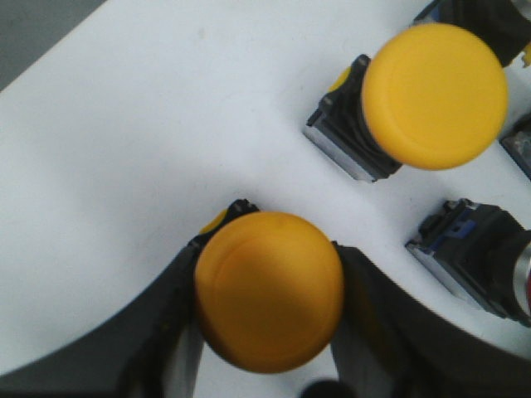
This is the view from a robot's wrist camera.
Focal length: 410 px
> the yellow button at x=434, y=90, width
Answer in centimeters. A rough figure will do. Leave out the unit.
4
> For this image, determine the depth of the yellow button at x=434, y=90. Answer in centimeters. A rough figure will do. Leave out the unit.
11
